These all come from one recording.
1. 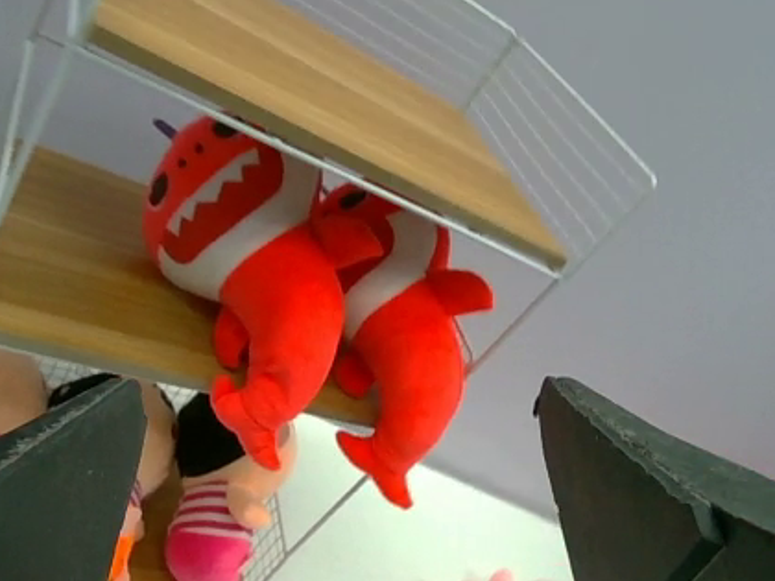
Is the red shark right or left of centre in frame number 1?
left
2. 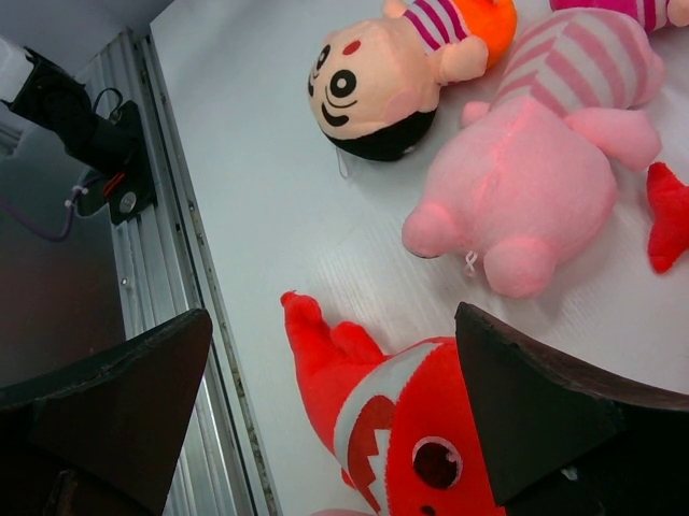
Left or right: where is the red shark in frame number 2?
right
